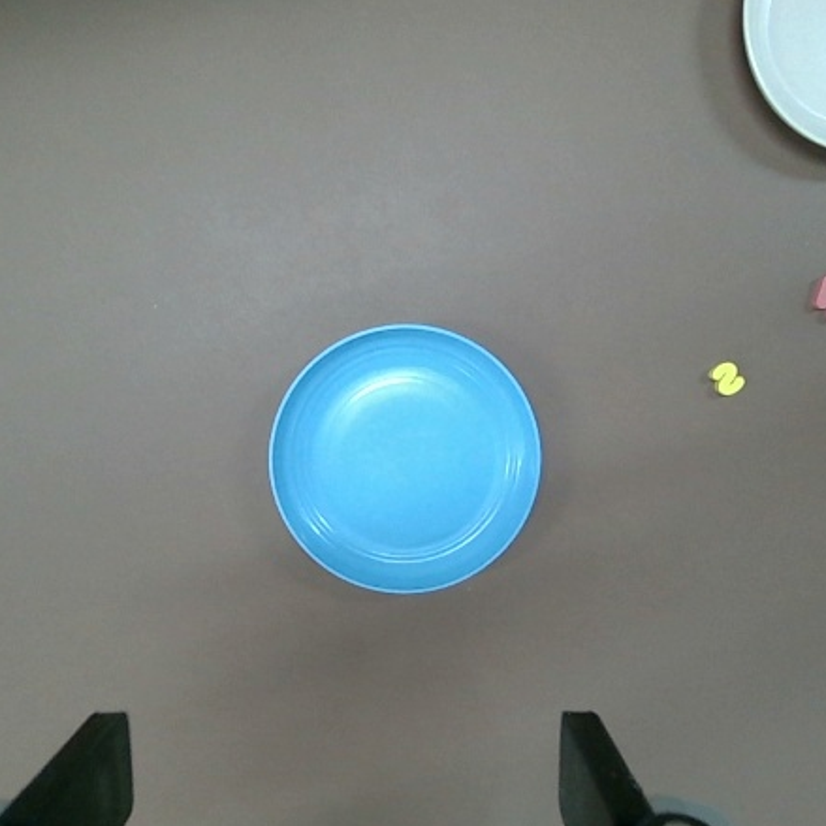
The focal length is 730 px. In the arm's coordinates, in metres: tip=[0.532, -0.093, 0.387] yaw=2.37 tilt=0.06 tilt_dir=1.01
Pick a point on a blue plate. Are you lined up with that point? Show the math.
Blue plate: pixel (407, 452)
Going straight down, the gripper lands at: (373, 458)
Offset right in the picture ≈ 0.026 m
Offset up in the picture ≈ 0.005 m
Picture right, in the arm's axes = (cos(yaw), sin(yaw)) = (cos(2.37), sin(2.37)) = (-0.717, 0.697)
Picture up, in the arm's axes = (-sin(yaw), cos(yaw)) = (-0.697, -0.717)
Move = offset right · picture right + offset up · picture up = 0.026 · (-0.717, 0.697) + 0.005 · (-0.697, -0.717) = (-0.022, 0.015) m
Goal = tip + move = (0.532, -0.093) + (-0.022, 0.015) = (0.510, -0.078) m
Distance to move = √((-0.022)² + 0.015²) = 0.027 m
Lined up (within 0.02 m)? 0.027 ≥ 0.02, so no
